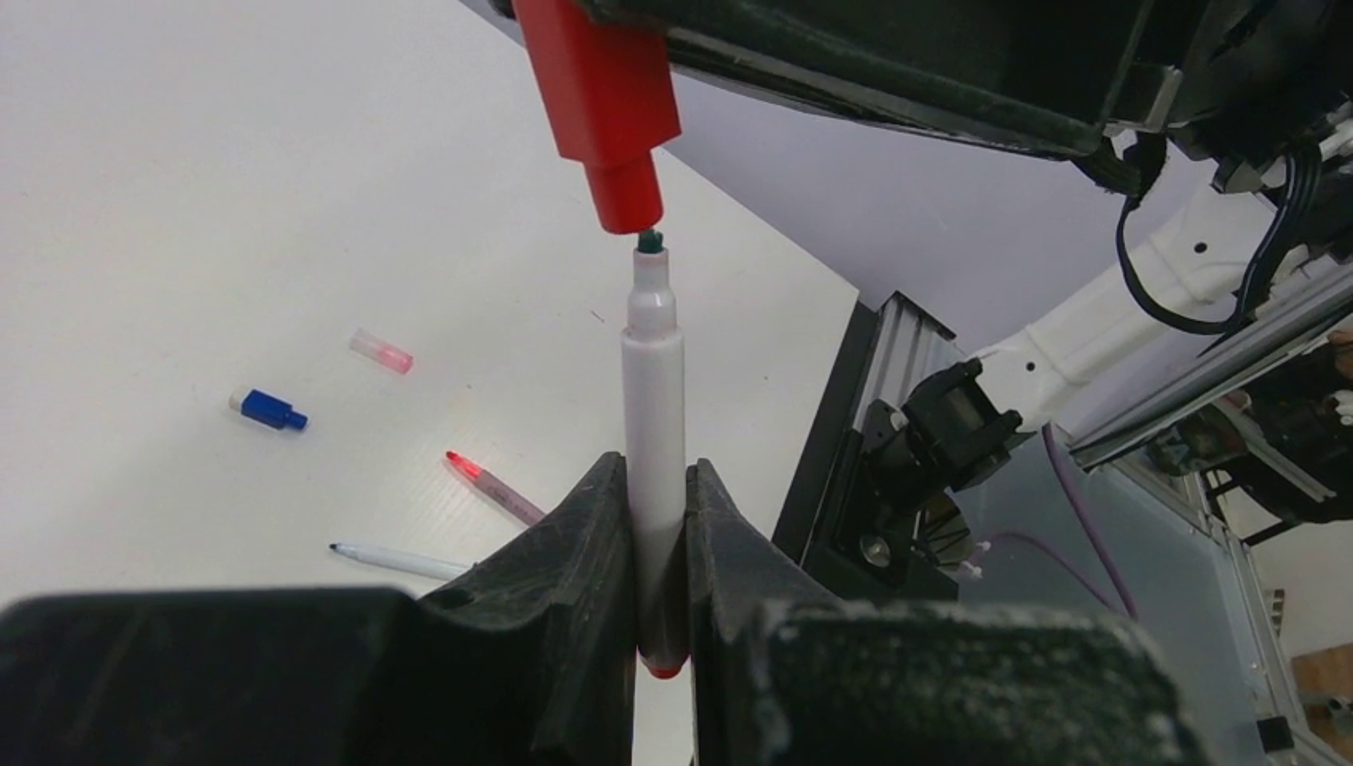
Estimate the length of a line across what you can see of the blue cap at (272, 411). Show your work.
True span: about 4.6 cm
Edge pixels: (232, 396), (307, 424)
Span in the image = sqrt((307 - 232)^2 + (424 - 396)^2) = 80 px
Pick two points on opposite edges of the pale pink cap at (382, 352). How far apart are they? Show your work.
True span: about 4.2 cm
Edge pixels: (353, 337), (411, 368)
Span in the image = sqrt((411 - 353)^2 + (368 - 337)^2) = 66 px
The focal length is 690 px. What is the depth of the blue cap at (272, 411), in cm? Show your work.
Distance = focal length * true span / span in the image = 690 * 4.6 / 80 = 39.7 cm
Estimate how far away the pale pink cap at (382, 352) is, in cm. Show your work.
Distance = focal length * true span / span in the image = 690 * 4.2 / 66 = 43.9 cm
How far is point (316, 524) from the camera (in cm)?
37.8
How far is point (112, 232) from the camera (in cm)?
42.1
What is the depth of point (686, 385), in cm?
58.2
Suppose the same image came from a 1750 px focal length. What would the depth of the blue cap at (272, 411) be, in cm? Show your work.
Distance = focal length * true span / span in the image = 1750 * 4.6 / 80 = 100.6 cm
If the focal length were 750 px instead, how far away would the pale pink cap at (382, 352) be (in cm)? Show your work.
Distance = focal length * true span / span in the image = 750 * 4.2 / 66 = 47.7 cm
